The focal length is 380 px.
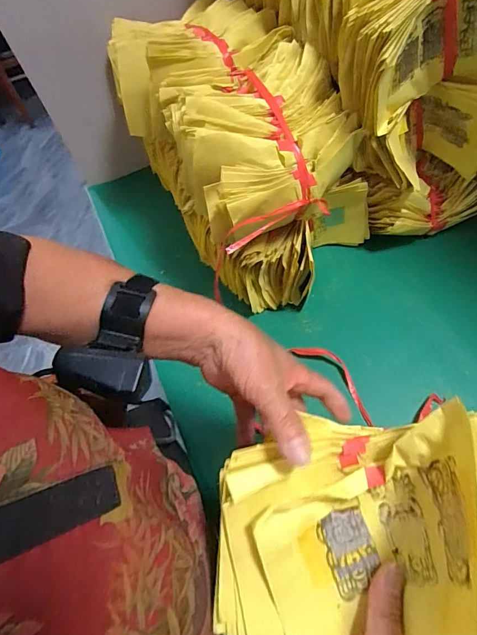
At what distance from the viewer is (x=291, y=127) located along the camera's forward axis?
39.1 cm

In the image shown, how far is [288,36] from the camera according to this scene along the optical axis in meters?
0.422

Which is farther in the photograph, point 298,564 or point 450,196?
point 450,196

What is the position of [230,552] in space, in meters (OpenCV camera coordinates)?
(-0.002, 0.166, 0.327)

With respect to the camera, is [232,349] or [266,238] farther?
[266,238]

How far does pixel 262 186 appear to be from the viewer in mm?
389

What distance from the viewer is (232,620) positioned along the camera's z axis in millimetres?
336

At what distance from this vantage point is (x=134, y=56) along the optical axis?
446 mm

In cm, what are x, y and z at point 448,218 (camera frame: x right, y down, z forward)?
(34.8, -16.7, 57.1)

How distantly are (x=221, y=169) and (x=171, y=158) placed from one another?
0.839ft

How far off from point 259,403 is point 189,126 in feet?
0.993

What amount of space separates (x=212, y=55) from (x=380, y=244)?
392 mm

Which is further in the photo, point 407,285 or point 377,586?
point 407,285

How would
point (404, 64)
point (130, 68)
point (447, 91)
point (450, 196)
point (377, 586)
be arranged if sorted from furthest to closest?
point (450, 196)
point (130, 68)
point (447, 91)
point (404, 64)
point (377, 586)

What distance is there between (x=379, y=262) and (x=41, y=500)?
1.797 feet

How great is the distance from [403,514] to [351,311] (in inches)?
12.30

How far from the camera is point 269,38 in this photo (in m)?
0.419

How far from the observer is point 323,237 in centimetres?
60.4

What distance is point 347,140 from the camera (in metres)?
0.400

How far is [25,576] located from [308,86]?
1.480 feet

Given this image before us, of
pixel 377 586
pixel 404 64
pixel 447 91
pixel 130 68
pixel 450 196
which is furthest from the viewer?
pixel 450 196

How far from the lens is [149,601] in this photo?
247 millimetres

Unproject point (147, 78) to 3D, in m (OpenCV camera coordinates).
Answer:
(-0.121, -0.322, 0.462)
